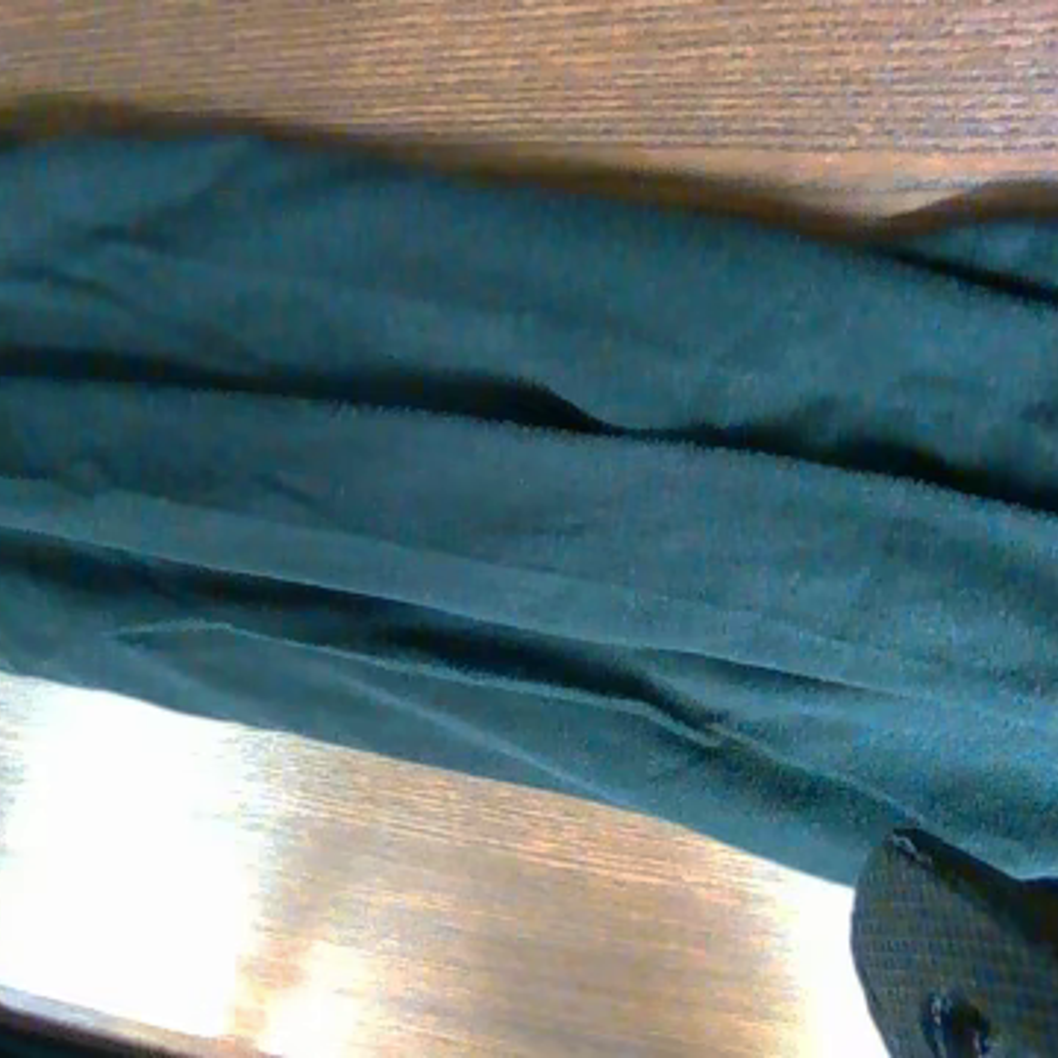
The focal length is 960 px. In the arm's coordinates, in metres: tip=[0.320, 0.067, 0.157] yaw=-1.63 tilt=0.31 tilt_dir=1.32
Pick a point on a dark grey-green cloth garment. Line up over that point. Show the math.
Dark grey-green cloth garment: at (747, 530)
Spot straight below the gripper: (608, 445)
Gap right in the image ≈ 0.034 m
Gap up in the image ≈ -0.018 m
Image right, in the arm's axes = (cos(yaw), sin(yaw)) = (cos(-1.63), sin(-1.63)) = (-0.059, -0.998)
Image up, in the arm's axes = (-sin(yaw), cos(yaw)) = (0.998, -0.059)
Move = gap right × image right + gap up × image up = 0.034 × (-0.059, -0.998) + (-0.018) × (0.998, -0.059) = (-0.020, -0.033) m
New position = tip + move = (0.320, 0.067) + (-0.020, -0.033) = (0.300, 0.034) m
Length of the move = √((-0.020)² + (-0.033)²) = 0.039 m
Lined up before moving (within 0.02 m)? 0.039 ≥ 0.02, so no
